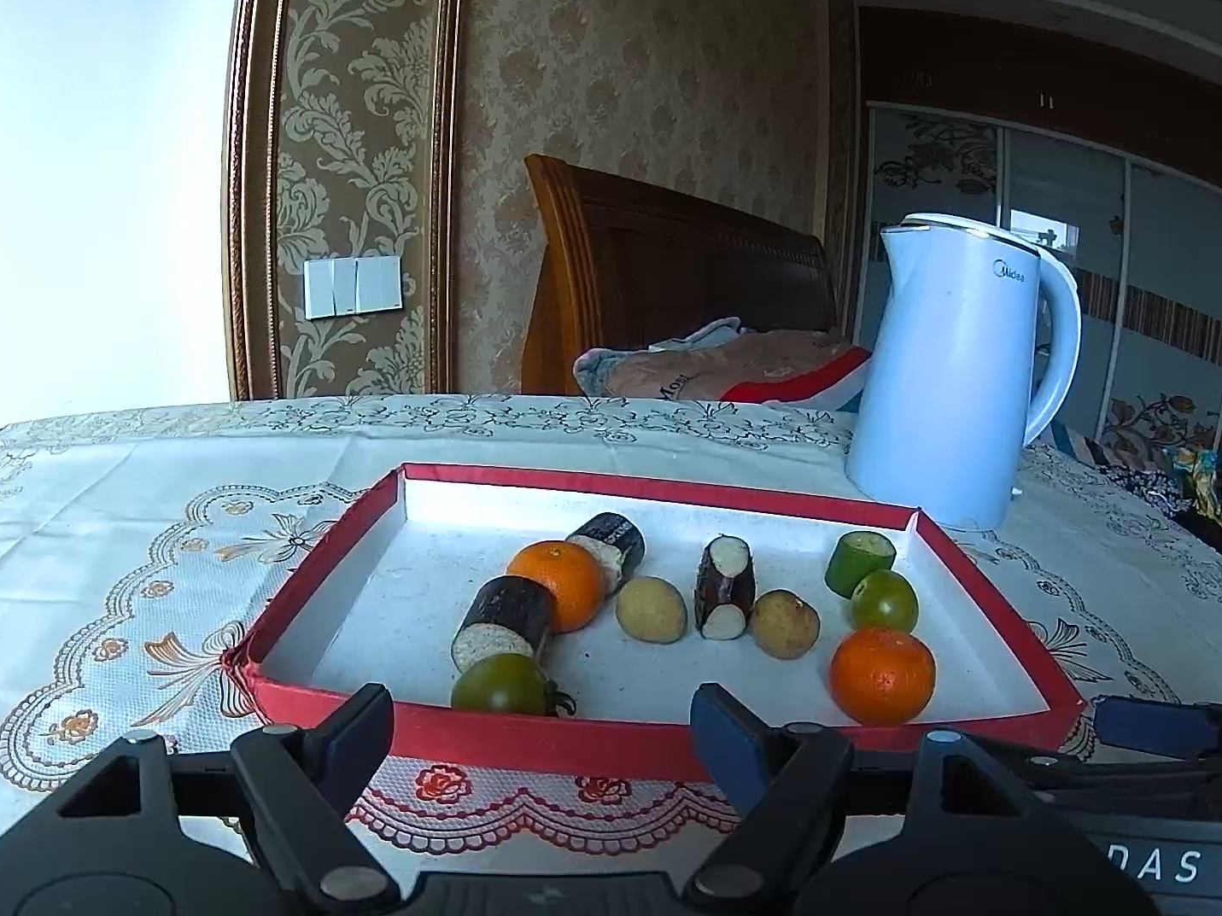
(1) Assuming identical actual sizes, which would cover more pixels: the cucumber stub seen at column 860, row 563 or the green tomato seen at column 501, row 687?
Solution: the green tomato
(2) If you pan a magnifier downward starting at the photo's top edge, which of the white kettle seen at column 969, row 376 or the green tomato seen at column 501, row 687 does it pass over first?
Solution: the white kettle
(3) To move the white kettle seen at column 969, row 376 toward the middle of the image, do I slide it left or right?
Solution: left
(4) If the camera may only move in a straight line, which of the green tomato seen at column 501, row 687 or the cucumber stub seen at column 860, row 563 is the shorter trip to bump?
Solution: the green tomato
